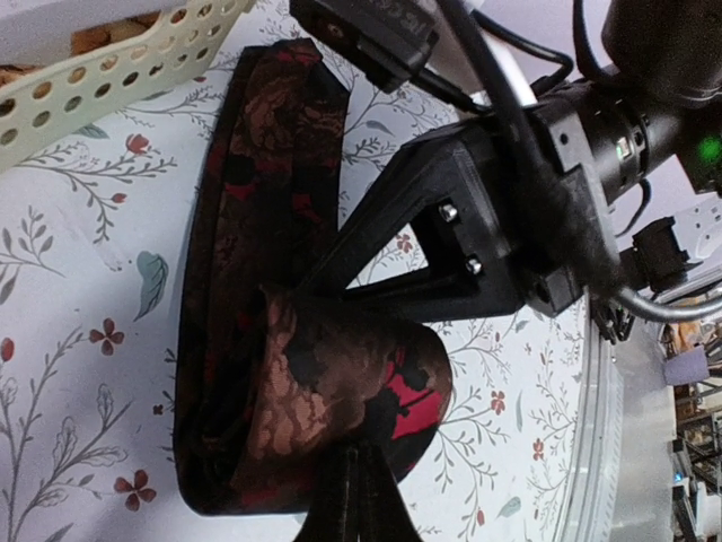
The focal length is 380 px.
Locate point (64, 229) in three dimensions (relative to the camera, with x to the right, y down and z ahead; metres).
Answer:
(-0.112, -0.014, 0.117)

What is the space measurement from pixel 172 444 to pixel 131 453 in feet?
0.051

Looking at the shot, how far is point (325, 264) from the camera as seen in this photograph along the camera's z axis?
0.130 m

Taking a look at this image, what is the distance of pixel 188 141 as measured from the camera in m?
0.167

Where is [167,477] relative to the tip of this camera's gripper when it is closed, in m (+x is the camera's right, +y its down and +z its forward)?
(-0.066, 0.022, 0.015)

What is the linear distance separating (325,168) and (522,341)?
0.659ft

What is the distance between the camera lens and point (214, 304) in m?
0.140

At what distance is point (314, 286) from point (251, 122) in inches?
4.07

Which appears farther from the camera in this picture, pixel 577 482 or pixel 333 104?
pixel 577 482

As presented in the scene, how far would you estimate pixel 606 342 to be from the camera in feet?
1.365

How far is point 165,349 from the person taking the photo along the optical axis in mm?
128

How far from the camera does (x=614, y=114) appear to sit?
12.2cm

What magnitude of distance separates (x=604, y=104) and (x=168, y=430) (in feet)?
0.677

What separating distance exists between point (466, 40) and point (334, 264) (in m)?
0.084

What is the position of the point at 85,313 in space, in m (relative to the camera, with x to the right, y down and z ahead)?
(-0.097, 0.017, 0.113)

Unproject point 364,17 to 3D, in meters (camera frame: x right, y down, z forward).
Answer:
(0.002, -0.079, 0.106)

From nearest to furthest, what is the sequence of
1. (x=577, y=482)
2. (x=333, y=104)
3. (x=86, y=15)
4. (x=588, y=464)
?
(x=86, y=15) → (x=333, y=104) → (x=577, y=482) → (x=588, y=464)

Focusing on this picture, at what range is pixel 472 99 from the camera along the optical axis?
0.133m

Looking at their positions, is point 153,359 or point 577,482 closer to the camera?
point 153,359

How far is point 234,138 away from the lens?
175mm

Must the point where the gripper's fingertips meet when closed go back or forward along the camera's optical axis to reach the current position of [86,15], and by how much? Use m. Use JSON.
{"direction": "back", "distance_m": 0.023}

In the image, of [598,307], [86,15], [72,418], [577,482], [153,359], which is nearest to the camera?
[86,15]

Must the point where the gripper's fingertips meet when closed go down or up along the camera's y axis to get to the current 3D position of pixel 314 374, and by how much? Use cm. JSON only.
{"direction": "up", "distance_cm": 2.8}

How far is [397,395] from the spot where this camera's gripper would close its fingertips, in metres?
0.021

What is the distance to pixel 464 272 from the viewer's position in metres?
0.134

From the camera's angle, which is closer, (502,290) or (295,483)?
(295,483)

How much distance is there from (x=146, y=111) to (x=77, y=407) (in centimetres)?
13.6
